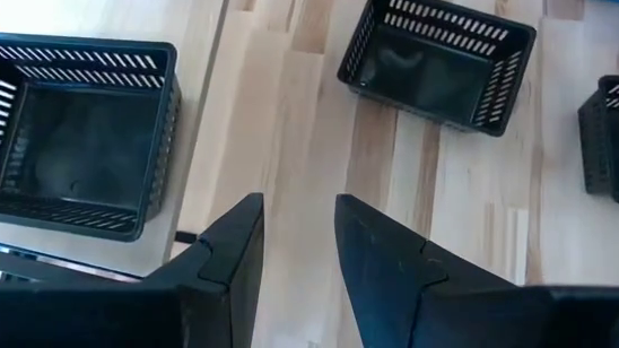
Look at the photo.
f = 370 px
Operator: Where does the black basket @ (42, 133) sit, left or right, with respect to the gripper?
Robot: Left.
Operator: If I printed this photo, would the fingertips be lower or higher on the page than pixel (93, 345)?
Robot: Higher.
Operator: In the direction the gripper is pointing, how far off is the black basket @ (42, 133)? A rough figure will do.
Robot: About 15 centimeters.
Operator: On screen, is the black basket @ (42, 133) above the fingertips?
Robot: Yes.
